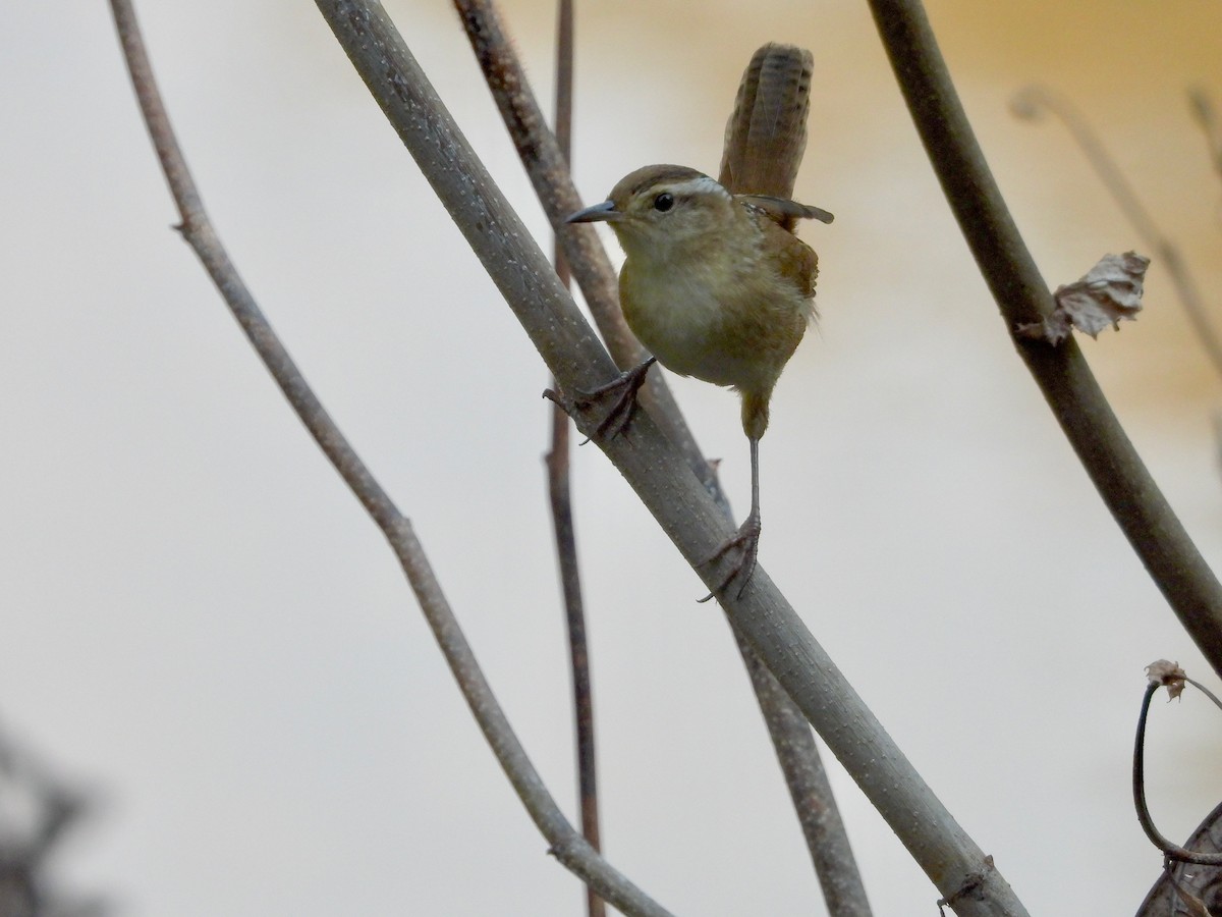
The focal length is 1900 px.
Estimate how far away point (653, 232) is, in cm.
41.5
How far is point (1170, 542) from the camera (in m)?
0.346
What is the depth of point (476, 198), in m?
0.314
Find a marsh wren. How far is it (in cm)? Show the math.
Location: (725, 259)
Endpoints: (710, 597), (764, 49)
Apparent size = sqrt((764 - 710)**2 + (597 - 49)**2) = 551 px
Real size ~ 12.2 cm
Depth = focal length * real size / apparent size = 1900 * 12.2 / 551 = 42.1 cm
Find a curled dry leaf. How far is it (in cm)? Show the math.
Location: (1095, 300)
Endpoints: (1024, 336), (1149, 264)
Apparent size = sqrt((1149 - 1024)**2 + (336 - 264)**2) = 144 px
Real size ~ 2.7 cm
Depth = focal length * real size / apparent size = 1900 * 2.7 / 144 = 35.6 cm
